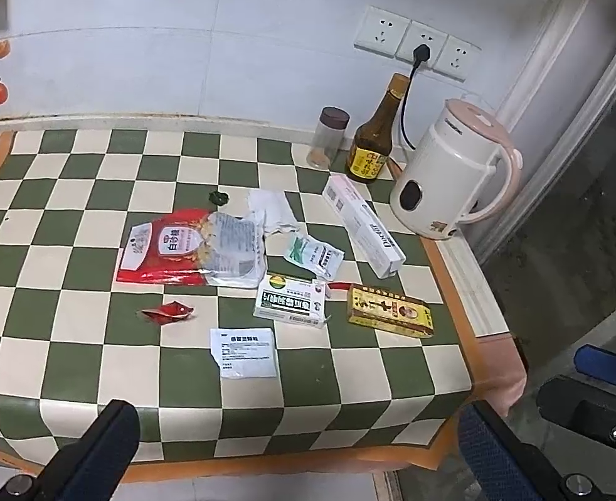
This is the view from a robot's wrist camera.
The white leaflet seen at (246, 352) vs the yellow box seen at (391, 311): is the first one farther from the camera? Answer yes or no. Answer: no
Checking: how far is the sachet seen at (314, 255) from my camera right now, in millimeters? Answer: I'd estimate 629 mm.
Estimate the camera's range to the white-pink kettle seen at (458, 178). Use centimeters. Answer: Roughly 64.0 cm from the viewpoint.
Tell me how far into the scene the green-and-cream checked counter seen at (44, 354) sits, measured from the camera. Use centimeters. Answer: About 39.1 cm.
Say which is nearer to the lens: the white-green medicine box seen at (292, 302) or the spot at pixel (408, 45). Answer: That's the white-green medicine box seen at (292, 302).
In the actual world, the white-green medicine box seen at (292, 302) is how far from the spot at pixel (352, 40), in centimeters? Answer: About 51.0 cm apart.
